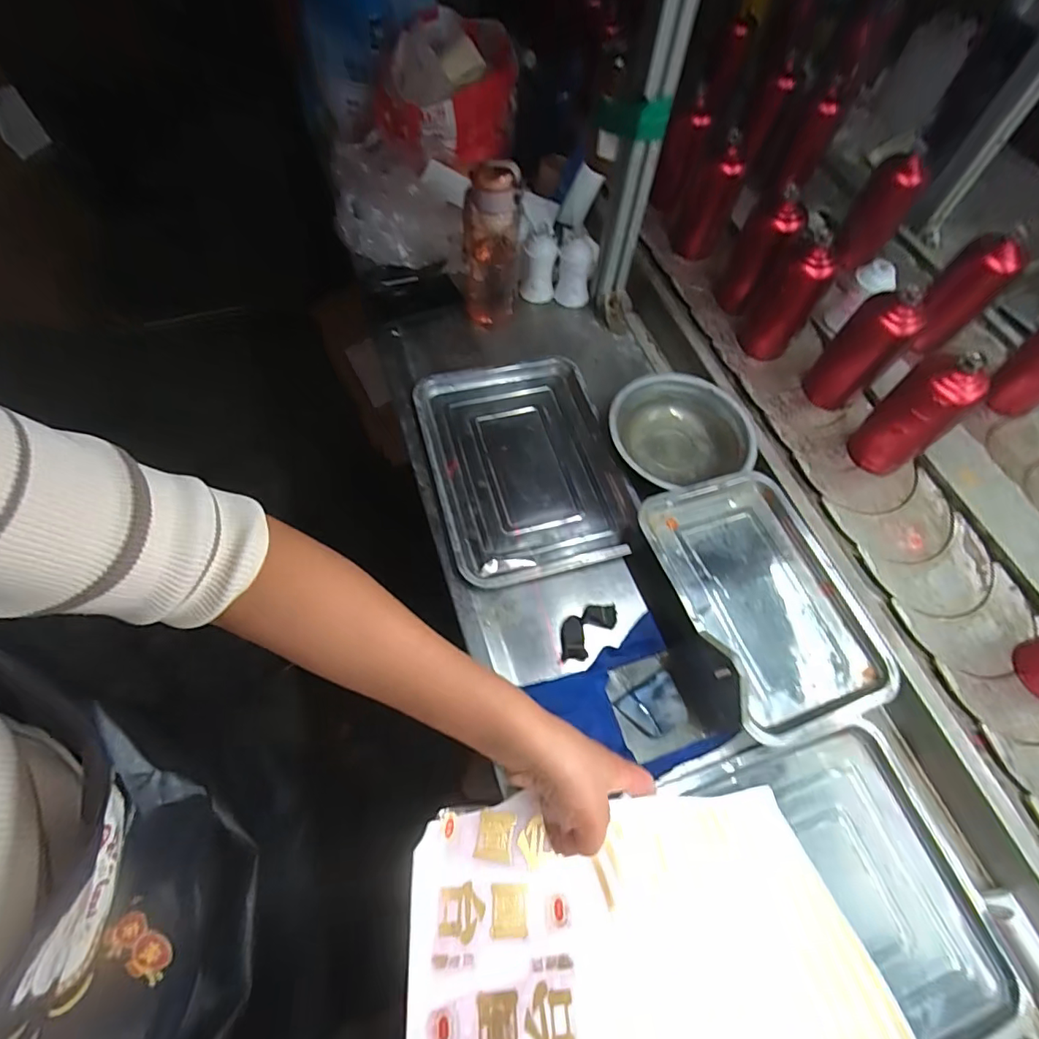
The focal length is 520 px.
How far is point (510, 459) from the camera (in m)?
0.702
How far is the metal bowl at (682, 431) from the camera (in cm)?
73.2
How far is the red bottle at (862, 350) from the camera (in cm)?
71.4
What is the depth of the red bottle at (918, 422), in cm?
66.3
